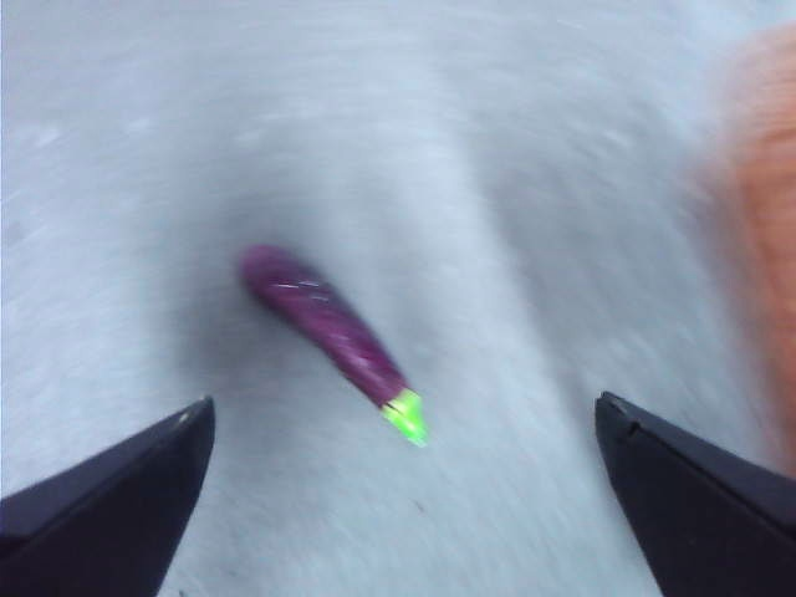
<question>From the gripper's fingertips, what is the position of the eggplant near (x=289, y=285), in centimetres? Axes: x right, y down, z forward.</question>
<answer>(-7.9, -3.6, 24.2)</answer>
